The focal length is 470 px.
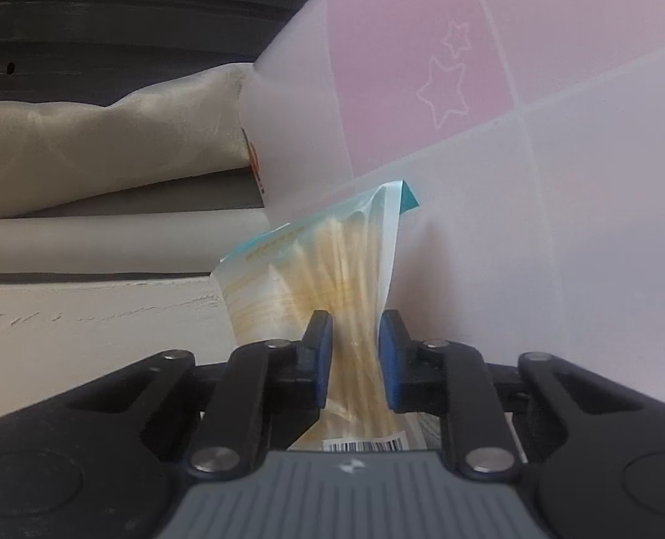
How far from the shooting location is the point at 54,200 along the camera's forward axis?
276 millimetres

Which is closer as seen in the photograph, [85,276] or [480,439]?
[480,439]

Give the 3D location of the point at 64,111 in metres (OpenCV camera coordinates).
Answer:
(-0.175, -0.097, 0.254)

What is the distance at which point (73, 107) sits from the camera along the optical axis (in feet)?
0.844

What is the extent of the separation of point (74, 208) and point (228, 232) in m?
0.115

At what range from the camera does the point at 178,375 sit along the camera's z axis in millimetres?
82

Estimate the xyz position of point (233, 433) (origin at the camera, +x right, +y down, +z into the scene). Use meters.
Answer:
(-0.015, 0.026, 0.068)

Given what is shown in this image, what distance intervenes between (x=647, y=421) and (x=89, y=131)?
1.040ft

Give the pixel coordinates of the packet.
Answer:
[319,269]

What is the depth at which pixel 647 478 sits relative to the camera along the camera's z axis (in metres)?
0.050

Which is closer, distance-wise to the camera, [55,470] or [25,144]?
[55,470]

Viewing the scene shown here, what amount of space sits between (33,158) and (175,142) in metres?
0.103

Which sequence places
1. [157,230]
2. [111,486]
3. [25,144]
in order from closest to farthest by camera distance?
[111,486], [25,144], [157,230]

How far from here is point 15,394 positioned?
9.68 inches

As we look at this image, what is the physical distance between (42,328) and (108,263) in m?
0.065

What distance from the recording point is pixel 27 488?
0.163 feet

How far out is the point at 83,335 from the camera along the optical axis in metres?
0.273

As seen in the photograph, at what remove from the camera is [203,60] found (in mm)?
345
